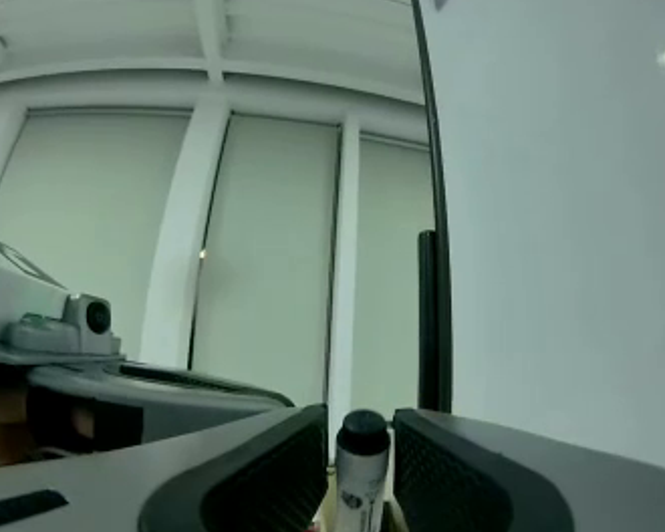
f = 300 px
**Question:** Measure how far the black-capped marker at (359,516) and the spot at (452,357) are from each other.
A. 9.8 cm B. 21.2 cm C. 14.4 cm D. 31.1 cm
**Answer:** C. 14.4 cm

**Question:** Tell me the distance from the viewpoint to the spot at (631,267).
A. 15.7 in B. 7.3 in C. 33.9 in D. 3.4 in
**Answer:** D. 3.4 in

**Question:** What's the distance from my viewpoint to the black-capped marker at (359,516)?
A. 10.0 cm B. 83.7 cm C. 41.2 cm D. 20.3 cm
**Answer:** A. 10.0 cm

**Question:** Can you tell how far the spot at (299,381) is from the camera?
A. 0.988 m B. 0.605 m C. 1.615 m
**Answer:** C. 1.615 m

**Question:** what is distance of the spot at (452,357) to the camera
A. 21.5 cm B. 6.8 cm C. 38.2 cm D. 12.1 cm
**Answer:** A. 21.5 cm

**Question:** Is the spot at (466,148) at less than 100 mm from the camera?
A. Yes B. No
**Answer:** B. No

